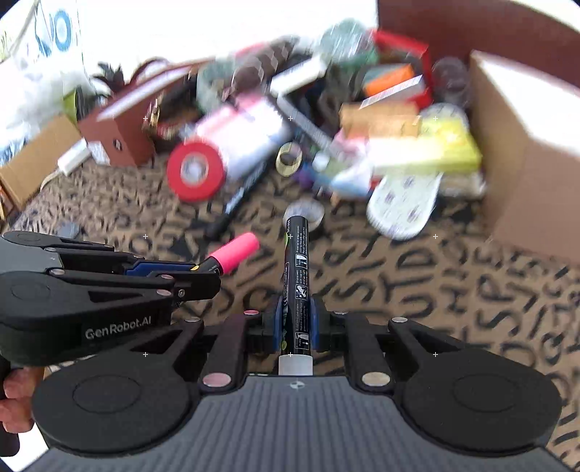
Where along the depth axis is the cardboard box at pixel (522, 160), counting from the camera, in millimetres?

147 millimeters

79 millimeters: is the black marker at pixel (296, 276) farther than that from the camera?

yes

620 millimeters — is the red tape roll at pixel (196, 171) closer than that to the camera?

yes

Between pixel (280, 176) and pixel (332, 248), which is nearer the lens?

pixel (332, 248)

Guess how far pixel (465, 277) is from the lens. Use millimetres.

200 millimeters

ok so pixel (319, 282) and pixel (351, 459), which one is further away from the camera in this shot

pixel (319, 282)

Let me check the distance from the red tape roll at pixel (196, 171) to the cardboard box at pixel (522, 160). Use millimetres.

337 millimeters

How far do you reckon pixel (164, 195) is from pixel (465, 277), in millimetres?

368 millimeters

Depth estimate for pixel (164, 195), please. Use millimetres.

340 millimeters

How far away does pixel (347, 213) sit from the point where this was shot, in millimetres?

272 millimeters

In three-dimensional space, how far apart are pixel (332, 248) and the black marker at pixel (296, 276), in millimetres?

104 millimeters

